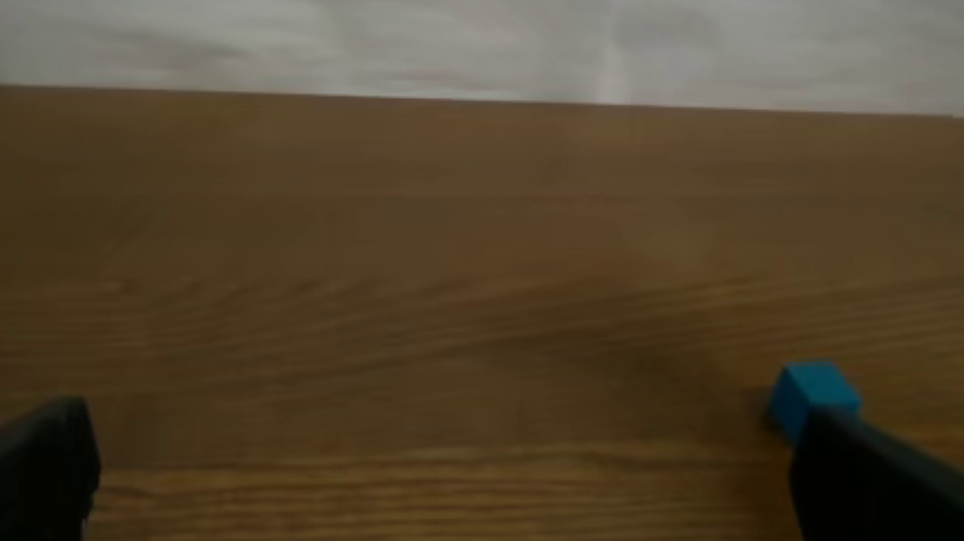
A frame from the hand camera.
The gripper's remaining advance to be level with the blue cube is 19.4 centimetres.
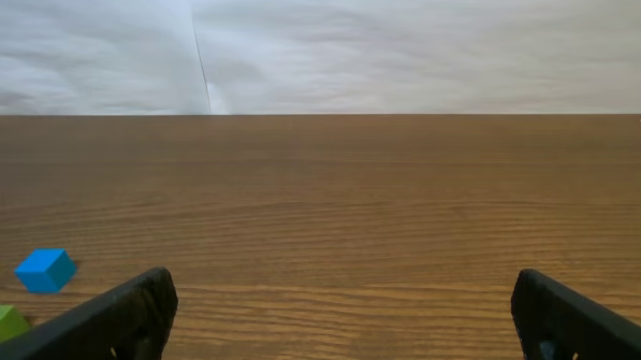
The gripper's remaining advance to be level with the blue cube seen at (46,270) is 14.6 centimetres.
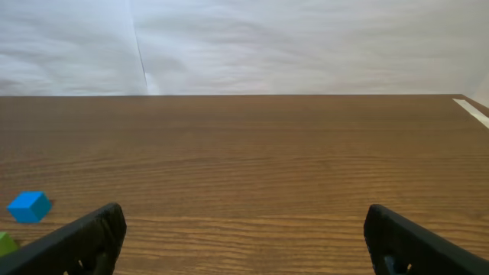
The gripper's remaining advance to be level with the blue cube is 14.3 centimetres.
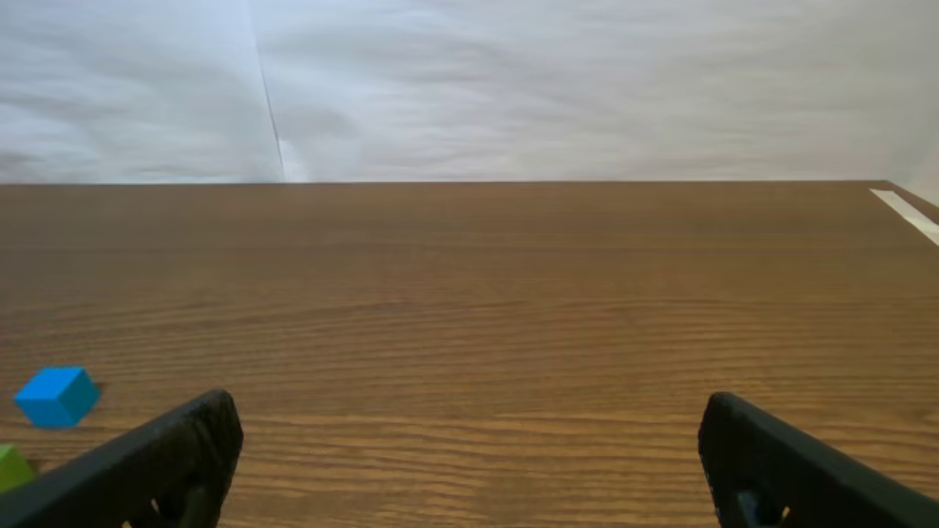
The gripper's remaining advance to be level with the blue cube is 14.3 centimetres.
